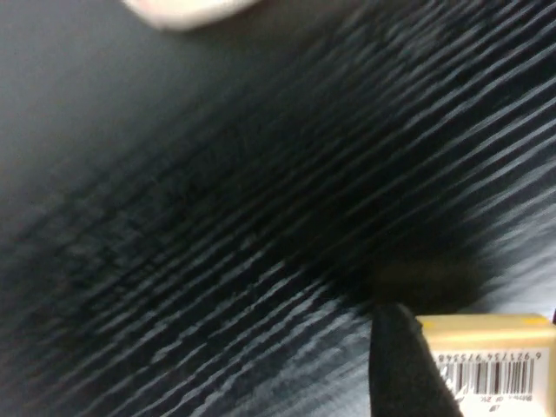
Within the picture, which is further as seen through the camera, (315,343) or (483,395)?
(315,343)

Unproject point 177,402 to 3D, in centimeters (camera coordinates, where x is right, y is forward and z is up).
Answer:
(-1.4, 7.4, -2.6)

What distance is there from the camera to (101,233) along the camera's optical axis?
0.452 feet

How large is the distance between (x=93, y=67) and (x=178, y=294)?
62 millimetres

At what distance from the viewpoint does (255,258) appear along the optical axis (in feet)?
0.451

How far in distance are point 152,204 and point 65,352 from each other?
0.155 feet

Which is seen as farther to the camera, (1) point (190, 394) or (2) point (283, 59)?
(2) point (283, 59)

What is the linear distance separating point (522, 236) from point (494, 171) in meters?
0.018

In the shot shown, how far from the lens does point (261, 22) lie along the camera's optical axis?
0.128 metres

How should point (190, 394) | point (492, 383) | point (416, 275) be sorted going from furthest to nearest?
1. point (416, 275)
2. point (492, 383)
3. point (190, 394)

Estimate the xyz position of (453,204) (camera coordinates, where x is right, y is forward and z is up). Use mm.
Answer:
(46, 134, 3)

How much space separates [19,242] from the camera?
14.0 cm

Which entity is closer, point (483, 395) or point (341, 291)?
point (483, 395)

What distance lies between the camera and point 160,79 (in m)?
0.131

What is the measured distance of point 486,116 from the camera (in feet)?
0.426

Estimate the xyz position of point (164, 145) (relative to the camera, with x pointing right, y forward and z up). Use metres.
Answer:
(-0.028, 0.133, 0.018)

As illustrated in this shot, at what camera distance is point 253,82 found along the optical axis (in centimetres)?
13.0

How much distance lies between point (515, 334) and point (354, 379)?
0.044 m

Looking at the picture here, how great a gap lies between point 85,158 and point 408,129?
0.270 feet

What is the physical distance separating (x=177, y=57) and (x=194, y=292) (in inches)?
2.37

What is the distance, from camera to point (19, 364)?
0.479 feet

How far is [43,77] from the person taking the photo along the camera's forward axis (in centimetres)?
13.1

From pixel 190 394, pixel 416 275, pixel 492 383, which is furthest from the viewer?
pixel 416 275
